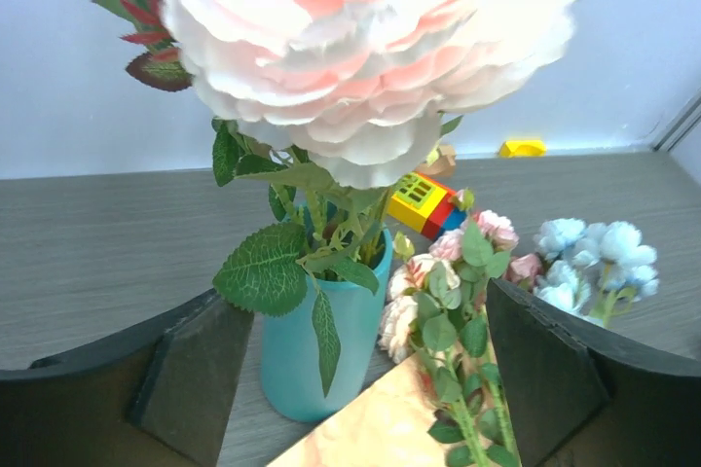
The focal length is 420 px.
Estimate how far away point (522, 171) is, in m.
0.690
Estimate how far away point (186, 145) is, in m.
0.532
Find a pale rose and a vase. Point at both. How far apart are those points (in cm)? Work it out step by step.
Pale rose: at (406, 279), depth ≈ 44.3 cm
Vase: at (292, 384), depth ≈ 32.6 cm
Gap in the image plane ≈ 11.9 cm
Depth gap = 44.3 - 32.6 = 11.7 cm
Straight-line distance = √(gap in the image plane² + depth gap²) = √(11.9² + 11.7²) = 16.7 cm
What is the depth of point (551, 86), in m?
0.642
